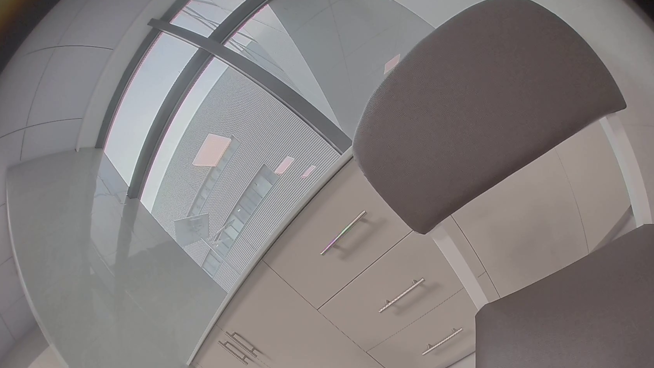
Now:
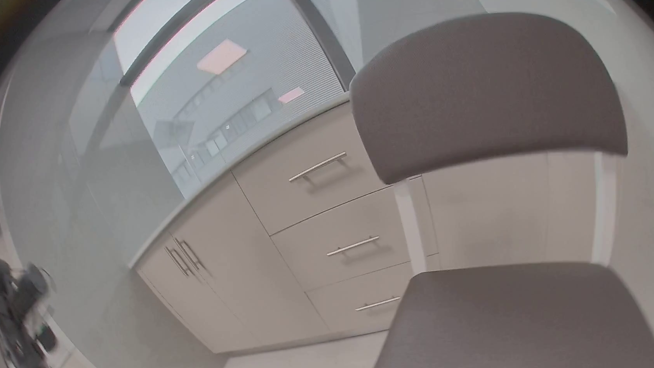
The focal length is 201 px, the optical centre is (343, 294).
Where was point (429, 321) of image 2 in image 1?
[514, 361]
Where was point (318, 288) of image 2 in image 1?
[377, 344]
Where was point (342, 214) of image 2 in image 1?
[381, 268]
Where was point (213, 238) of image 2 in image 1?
[263, 325]
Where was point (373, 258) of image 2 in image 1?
[424, 299]
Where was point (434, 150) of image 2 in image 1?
[460, 185]
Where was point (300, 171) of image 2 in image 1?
[328, 243]
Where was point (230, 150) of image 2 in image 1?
[252, 236]
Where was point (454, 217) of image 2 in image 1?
[488, 231]
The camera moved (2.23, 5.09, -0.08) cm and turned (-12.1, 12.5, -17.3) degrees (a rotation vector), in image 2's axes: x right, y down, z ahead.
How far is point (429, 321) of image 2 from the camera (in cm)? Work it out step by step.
In image 1: (514, 361)
Lens distortion: too large to triangulate
Depth ≈ 24.8 cm
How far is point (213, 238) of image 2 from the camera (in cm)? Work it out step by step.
In image 1: (263, 325)
Lens distortion: too large to triangulate
Depth ≈ 58.5 cm
